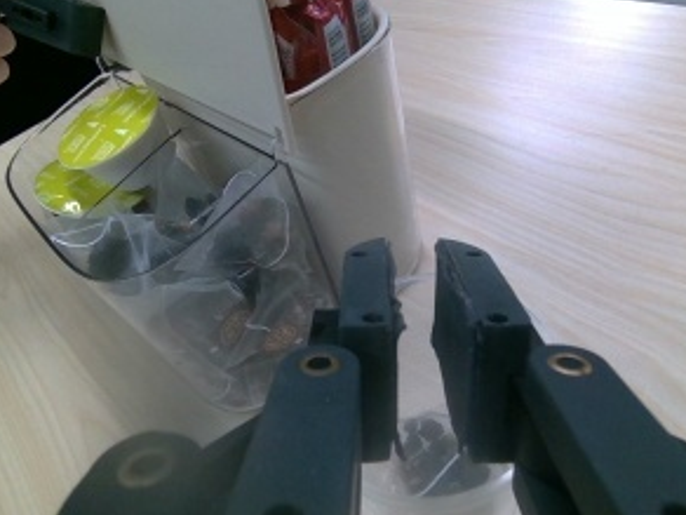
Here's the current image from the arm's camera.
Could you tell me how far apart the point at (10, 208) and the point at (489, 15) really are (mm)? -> 464 mm
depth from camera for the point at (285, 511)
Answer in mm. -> 49 mm
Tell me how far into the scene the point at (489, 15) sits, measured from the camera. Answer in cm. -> 47.7 cm
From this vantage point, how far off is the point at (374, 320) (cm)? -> 8.1 cm
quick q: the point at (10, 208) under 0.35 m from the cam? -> no
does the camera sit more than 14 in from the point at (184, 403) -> no
